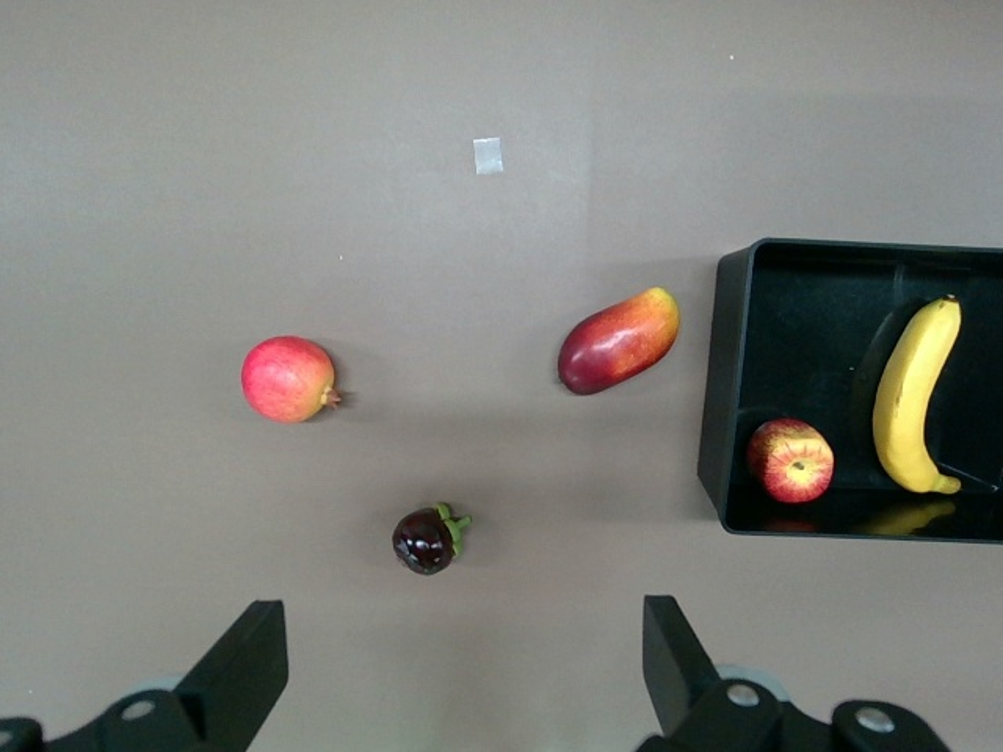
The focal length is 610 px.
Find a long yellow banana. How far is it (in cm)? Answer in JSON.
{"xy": [925, 345], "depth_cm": 53.5}
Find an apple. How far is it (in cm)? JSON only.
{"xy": [789, 455], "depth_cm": 52.7}
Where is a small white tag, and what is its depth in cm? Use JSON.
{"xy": [486, 148], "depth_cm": 54.0}
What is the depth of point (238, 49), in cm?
52.5
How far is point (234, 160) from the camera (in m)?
0.543
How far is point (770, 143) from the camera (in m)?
0.539
